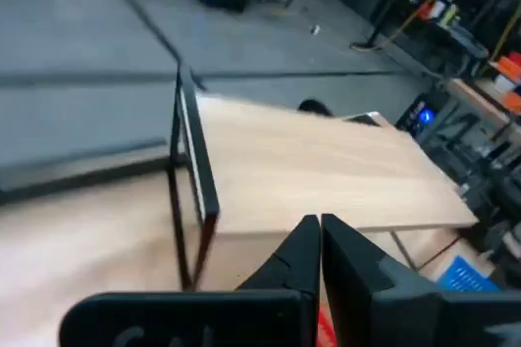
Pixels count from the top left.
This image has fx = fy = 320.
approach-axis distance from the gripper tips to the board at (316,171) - 0.260 metres.
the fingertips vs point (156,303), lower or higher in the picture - Higher.
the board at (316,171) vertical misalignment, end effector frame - Down 0.070 metres.
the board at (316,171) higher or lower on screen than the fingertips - Higher.
